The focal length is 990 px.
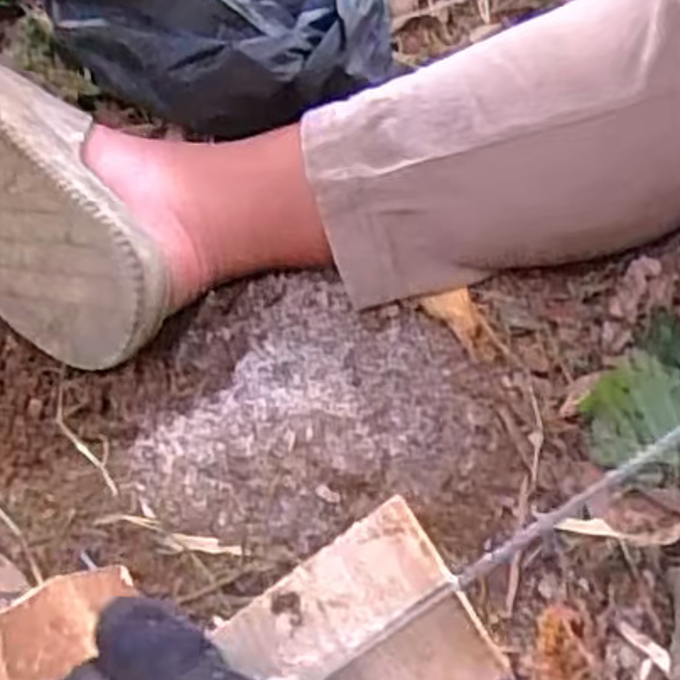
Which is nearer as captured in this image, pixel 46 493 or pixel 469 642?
pixel 469 642

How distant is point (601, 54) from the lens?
0.55 m

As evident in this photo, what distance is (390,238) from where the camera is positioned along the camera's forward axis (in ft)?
1.93

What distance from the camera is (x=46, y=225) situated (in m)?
0.56

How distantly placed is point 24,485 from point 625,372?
1.098 feet

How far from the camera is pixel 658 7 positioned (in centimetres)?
53.7

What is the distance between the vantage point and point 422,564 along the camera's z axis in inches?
13.83

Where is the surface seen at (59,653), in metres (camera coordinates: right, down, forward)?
(-0.121, 0.134, 0.445)

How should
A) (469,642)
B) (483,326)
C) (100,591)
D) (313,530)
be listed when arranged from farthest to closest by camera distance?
(483,326), (313,530), (100,591), (469,642)

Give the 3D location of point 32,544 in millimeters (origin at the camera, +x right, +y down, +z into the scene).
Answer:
(-162, 106, 536)

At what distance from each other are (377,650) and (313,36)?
0.41 m

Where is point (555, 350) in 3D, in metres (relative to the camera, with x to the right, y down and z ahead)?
(0.128, 0.005, 0.584)

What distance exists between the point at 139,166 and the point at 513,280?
9.68 inches

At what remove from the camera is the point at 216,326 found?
61.4cm

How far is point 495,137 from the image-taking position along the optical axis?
0.56 metres

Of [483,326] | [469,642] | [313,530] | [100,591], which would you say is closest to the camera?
[469,642]

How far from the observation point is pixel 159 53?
2.135ft

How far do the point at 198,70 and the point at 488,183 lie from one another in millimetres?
212

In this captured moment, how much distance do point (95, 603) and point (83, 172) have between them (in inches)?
9.58

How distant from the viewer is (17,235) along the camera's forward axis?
22.43 inches

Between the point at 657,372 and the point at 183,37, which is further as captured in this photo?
the point at 183,37

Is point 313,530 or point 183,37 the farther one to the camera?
point 183,37

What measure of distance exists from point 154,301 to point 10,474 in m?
0.12
